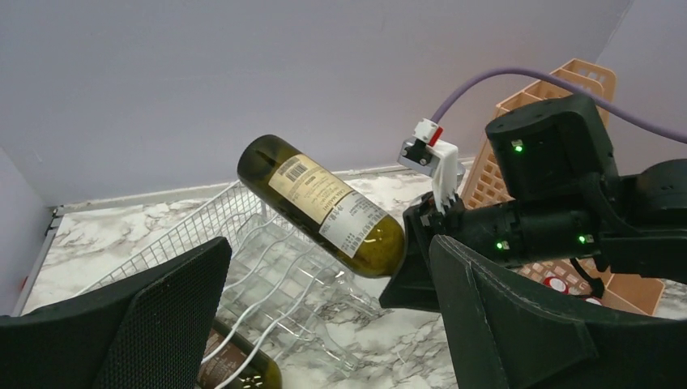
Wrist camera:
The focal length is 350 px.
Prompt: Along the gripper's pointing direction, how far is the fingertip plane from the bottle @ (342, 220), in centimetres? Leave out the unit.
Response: 12.4

